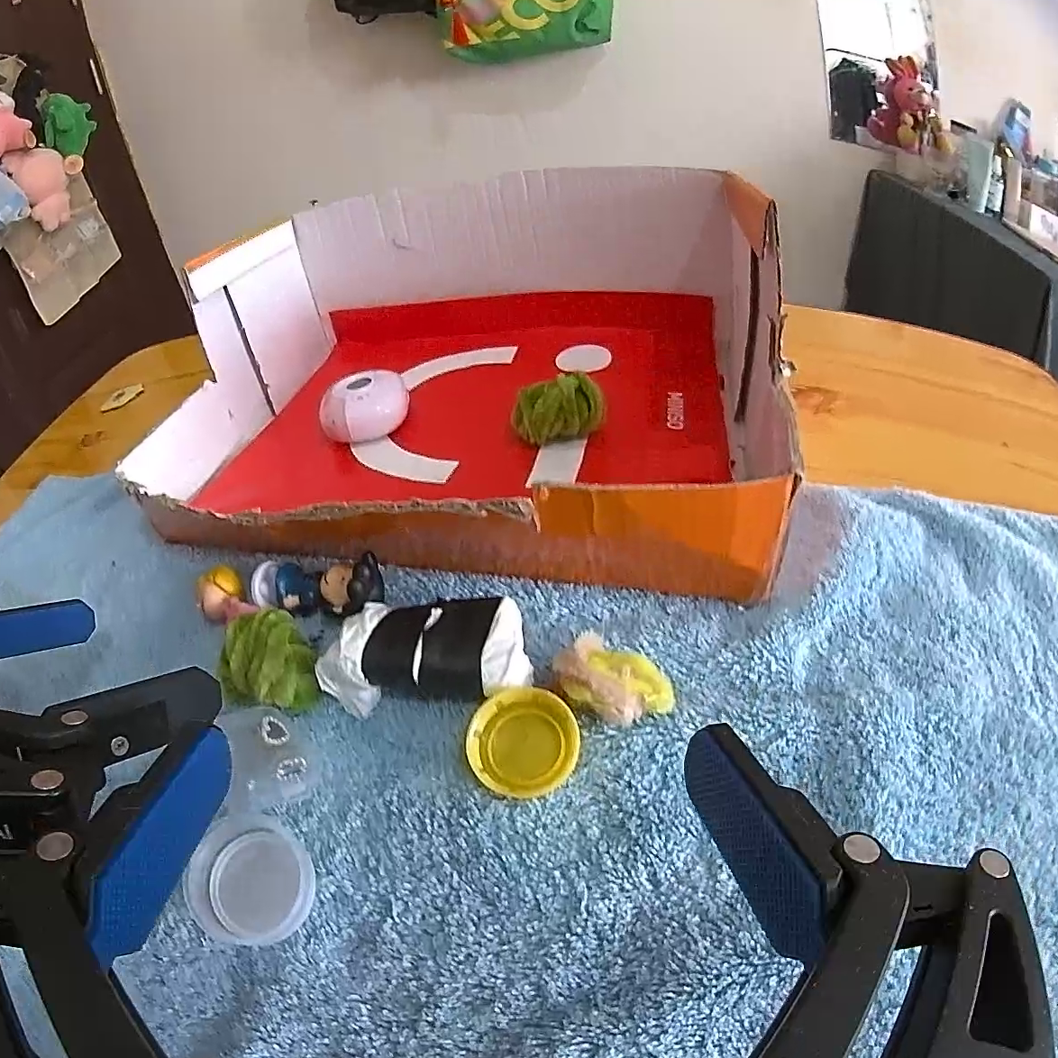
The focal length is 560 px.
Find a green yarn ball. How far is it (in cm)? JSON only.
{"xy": [559, 408], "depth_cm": 22.8}
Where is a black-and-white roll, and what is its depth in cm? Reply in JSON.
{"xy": [448, 660], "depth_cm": 15.8}
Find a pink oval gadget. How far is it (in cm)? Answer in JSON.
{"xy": [366, 408], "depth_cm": 26.1}
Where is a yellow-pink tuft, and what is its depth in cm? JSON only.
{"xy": [613, 685], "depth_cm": 14.5}
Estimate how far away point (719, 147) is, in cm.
81.5
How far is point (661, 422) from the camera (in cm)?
24.1
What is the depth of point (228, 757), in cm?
10.3
